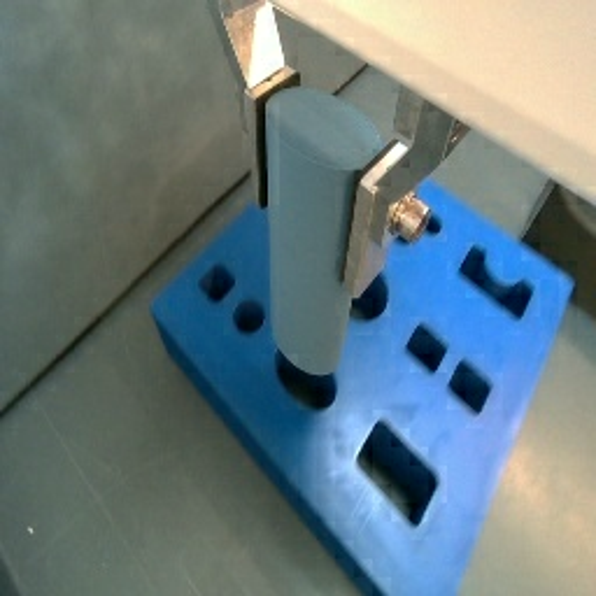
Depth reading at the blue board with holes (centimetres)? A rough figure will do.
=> The depth is 25 centimeters.
